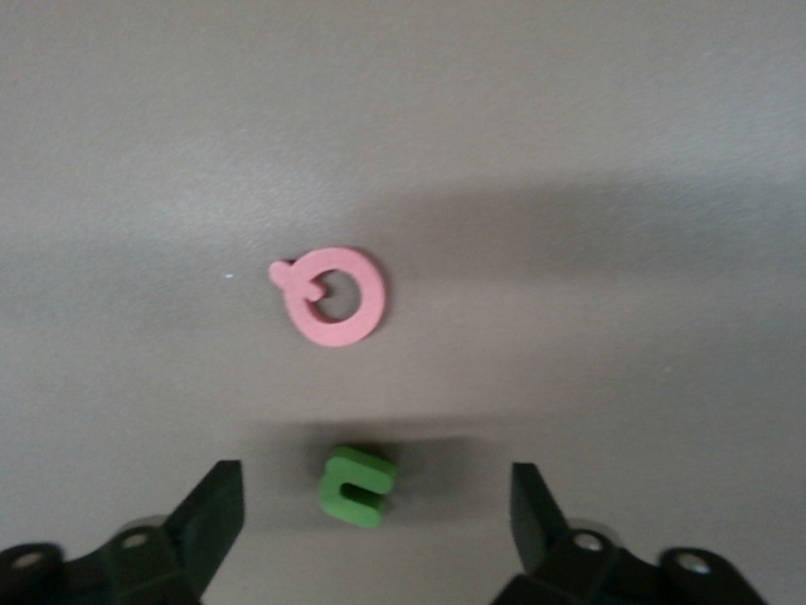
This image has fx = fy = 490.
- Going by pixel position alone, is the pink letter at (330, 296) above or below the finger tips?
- In the shot, the pink letter at (330, 296) is above the finger tips.
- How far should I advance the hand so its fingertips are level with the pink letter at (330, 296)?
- 0.7 cm more.
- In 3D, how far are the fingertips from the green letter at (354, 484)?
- Close to 1.0 cm.
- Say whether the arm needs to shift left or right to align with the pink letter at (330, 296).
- Hmm, left.
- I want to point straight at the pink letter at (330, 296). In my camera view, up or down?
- Move up in the image.
